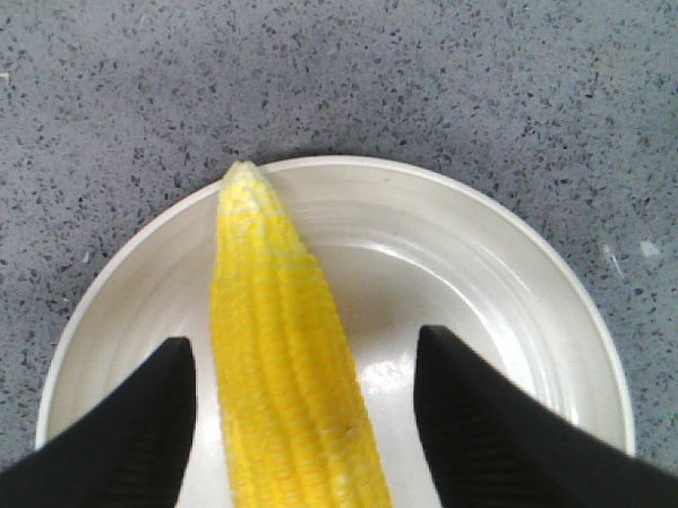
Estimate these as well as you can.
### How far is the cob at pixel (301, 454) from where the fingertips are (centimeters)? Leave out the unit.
4

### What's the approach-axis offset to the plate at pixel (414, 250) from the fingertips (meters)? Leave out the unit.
0.09

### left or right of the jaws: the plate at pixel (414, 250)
right

